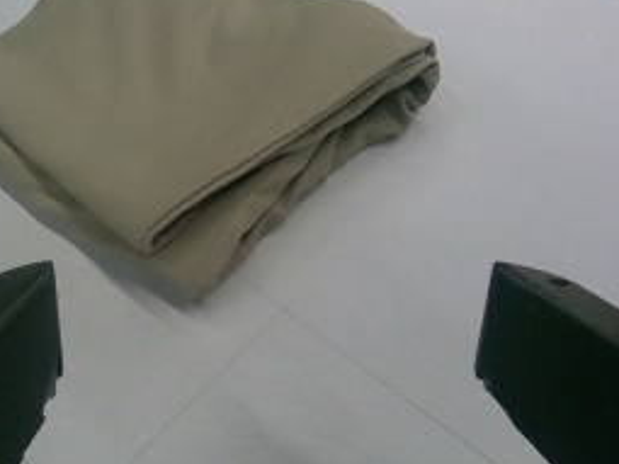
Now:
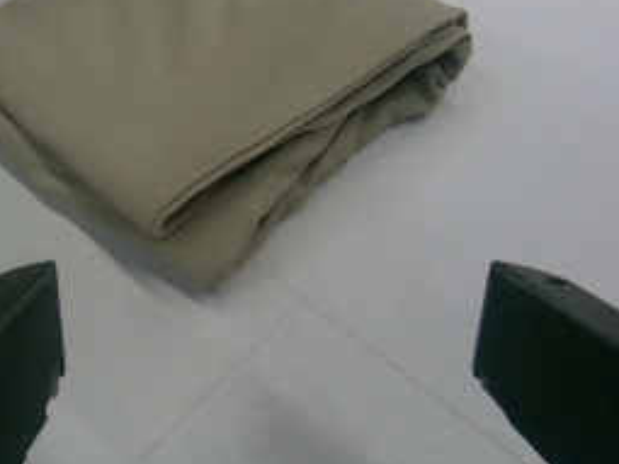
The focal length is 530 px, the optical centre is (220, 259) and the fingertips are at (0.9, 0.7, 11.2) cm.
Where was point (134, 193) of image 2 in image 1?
[125, 211]
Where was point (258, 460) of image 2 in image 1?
[242, 459]
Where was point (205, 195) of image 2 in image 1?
[190, 214]
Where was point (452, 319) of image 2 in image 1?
[426, 327]
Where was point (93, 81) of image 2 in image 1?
[86, 107]
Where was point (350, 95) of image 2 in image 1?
[326, 120]
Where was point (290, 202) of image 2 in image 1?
[270, 219]
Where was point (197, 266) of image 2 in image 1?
[184, 279]
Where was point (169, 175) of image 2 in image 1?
[157, 195]
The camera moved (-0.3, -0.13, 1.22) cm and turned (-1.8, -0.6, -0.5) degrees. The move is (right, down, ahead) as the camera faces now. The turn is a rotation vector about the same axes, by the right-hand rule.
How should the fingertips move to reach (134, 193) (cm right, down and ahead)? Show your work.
Same point in image 1: (125, 211)
Lens distortion: small
With the camera's turn undone = (125, 211) rotated by (1.8, 0.6, 0.5) degrees = (131, 193)
Shift in x = 131 - 134 = -3 px, too small to triangulate
Depth: about 16.5 cm
Right of the camera = (x - centre x) * depth / focal length = (134 - 220) * 16.5 / 530 = -2.7 cm
Down from the camera = (y - centre y) * depth / focal length = (193 - 259) * 16.5 / 530 = -2.1 cm
Offset = (right, down, depth) - fingertips = (-2.7, -2.1, 16.5) - (0.9, 0.7, 11.2) = (-3.6, -2.8, 5.3) cm
Between the fingers? no
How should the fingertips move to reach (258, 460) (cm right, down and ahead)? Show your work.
Same point in image 1: (242, 459)
Lens distortion: small
With the camera's turn undone = (242, 459) rotated by (1.8, 0.6, 0.5) degrees = (246, 440)
Shift in y = 440 - 460 = -20 px
Pixels from centre = 440 - 259 = 181 px
Depth = (focal length * move down - pixels from centre * move ahead) / shift = (530 * (-0.13) - 181 * 1.22) / (-20) = (-68.9 - 220.82) / (-20) = -289.72 / (-20) = 14.5 cm
Right of the camera = (x - centre x) * depth / focal length = (258 - 220) * 14.5 / 530 = 1.0 cm
Down from the camera = (y - centre y) * depth / focal length = (460 - 259) * 14.5 / 530 = 5.5 cm
Offset = (right, down, depth) - fingertips = (1.0, 5.5, 14.5) - (0.9, 0.7, 11.2) = (0.1, 4.8, 3.3) cm
Between the fingers? no
